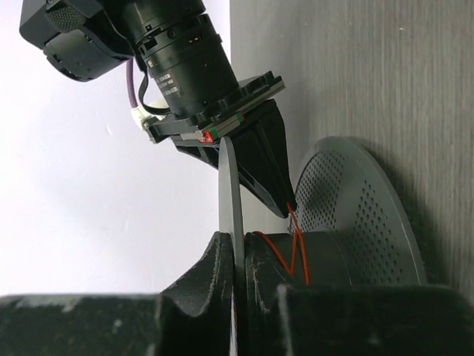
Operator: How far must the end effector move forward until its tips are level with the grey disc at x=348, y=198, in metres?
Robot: Roughly 0.039 meters.
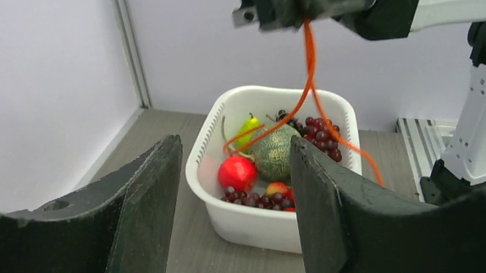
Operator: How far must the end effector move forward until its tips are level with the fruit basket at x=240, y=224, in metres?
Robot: Roughly 0.109 meters.
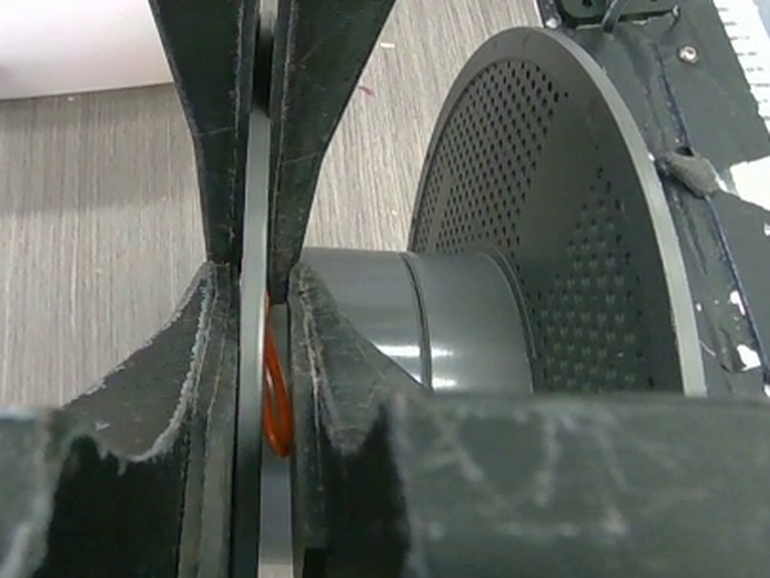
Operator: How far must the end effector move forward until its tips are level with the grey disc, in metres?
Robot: Roughly 0.024 meters.
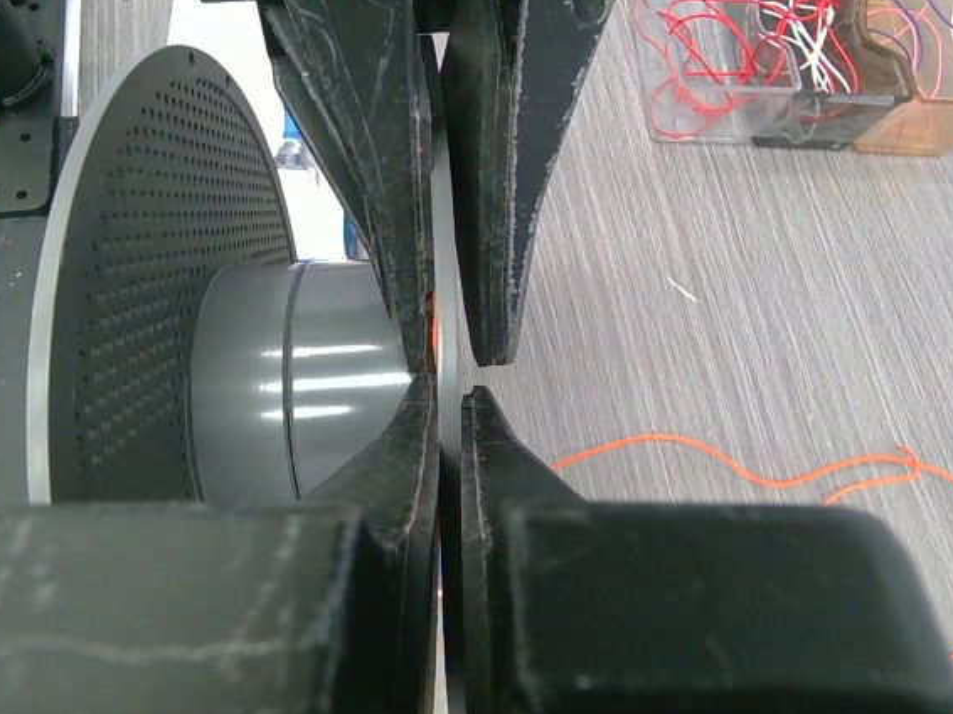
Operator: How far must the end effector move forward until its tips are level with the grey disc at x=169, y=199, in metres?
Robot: Roughly 0.035 meters.
